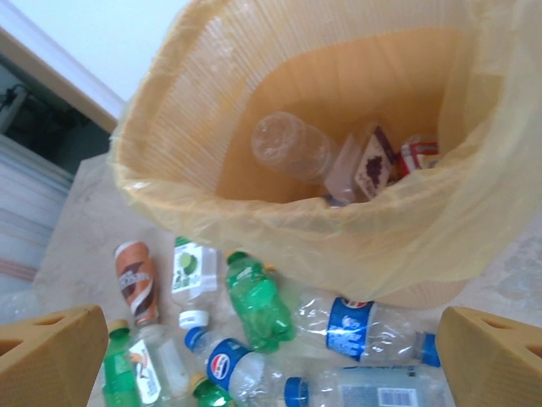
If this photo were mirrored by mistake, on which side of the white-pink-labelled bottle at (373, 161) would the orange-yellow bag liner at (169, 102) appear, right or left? right
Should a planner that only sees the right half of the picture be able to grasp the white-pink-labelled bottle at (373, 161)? yes
